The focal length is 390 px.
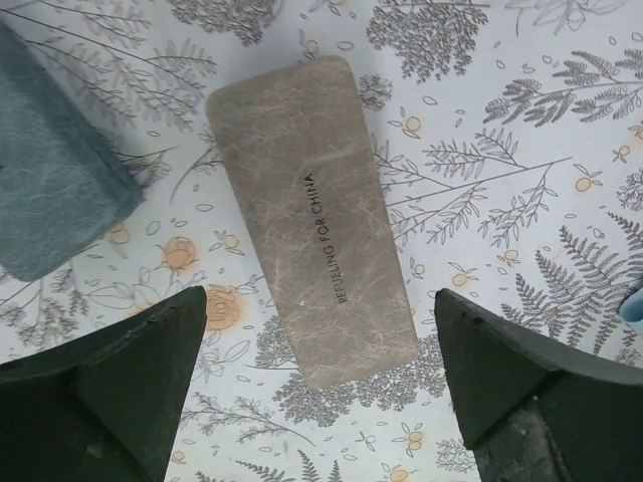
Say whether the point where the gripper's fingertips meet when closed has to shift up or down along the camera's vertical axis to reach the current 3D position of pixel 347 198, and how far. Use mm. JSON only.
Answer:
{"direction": "up", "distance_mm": 41}

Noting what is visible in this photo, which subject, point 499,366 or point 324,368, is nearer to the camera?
point 499,366

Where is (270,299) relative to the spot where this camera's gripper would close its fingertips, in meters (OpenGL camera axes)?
(-0.029, -0.013, -0.083)

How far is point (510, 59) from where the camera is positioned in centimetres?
20.0

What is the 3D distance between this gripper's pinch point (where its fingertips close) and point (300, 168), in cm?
6.0

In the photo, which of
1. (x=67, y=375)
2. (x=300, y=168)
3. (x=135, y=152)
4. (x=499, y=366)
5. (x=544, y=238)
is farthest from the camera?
(x=544, y=238)

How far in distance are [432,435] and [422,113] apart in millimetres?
216

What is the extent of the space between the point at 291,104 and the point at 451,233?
11.9 centimetres

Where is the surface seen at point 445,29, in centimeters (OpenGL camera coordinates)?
(6.1, 10.7, -19.3)

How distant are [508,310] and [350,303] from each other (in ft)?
0.38

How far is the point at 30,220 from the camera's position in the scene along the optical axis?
6.85 inches

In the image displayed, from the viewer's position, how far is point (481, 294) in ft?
0.79

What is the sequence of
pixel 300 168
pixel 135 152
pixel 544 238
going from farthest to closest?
1. pixel 544 238
2. pixel 135 152
3. pixel 300 168

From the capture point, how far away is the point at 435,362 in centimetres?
25.4

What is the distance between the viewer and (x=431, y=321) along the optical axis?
0.24 meters

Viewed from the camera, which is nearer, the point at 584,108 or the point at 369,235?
the point at 369,235

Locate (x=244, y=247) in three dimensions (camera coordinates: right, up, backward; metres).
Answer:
(-0.044, -0.002, -0.221)

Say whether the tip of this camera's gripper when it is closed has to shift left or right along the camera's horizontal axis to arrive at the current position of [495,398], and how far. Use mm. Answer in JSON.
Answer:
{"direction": "right", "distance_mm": 44}

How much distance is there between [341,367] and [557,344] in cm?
13.4

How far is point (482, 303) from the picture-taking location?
0.797 ft

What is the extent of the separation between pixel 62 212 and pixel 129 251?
0.05 m

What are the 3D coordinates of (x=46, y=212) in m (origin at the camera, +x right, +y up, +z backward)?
(-0.123, 0.014, -0.173)

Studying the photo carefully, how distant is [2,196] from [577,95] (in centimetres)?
28.5

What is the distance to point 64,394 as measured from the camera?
6.8 cm

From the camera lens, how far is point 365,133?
173mm

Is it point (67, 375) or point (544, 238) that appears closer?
point (67, 375)

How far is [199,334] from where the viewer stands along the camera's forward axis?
0.466ft
